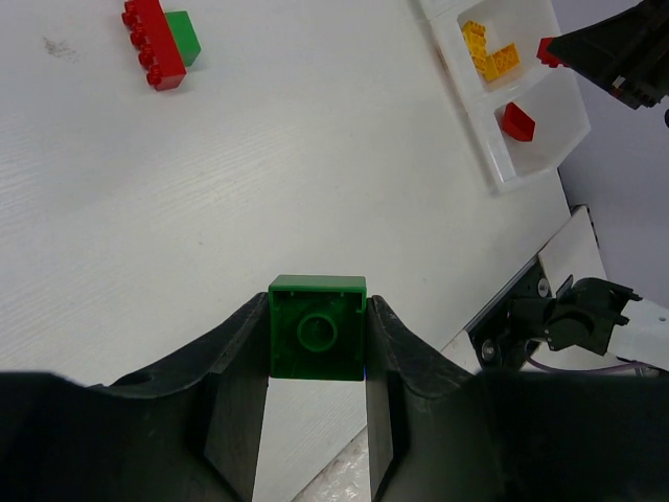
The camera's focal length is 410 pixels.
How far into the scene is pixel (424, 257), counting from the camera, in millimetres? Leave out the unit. 505
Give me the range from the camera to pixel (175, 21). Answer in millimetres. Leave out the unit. 315
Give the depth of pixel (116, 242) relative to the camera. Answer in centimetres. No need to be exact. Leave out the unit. 32
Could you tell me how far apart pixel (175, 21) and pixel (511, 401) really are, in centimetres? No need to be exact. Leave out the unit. 37
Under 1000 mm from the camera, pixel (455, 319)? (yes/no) Yes.
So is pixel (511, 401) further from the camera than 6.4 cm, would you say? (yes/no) No.
